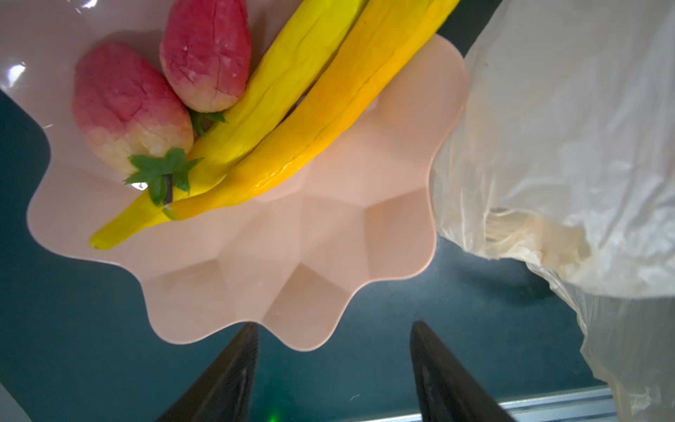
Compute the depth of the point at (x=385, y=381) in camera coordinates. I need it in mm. 265 millimetres
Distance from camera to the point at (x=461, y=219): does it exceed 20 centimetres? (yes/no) no
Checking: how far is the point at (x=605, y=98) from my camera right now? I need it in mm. 76 millimetres
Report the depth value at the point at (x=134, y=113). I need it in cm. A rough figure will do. 12 centimetres
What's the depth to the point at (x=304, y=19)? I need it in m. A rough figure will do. 0.12 metres
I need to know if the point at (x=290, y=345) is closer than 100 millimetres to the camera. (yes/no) no
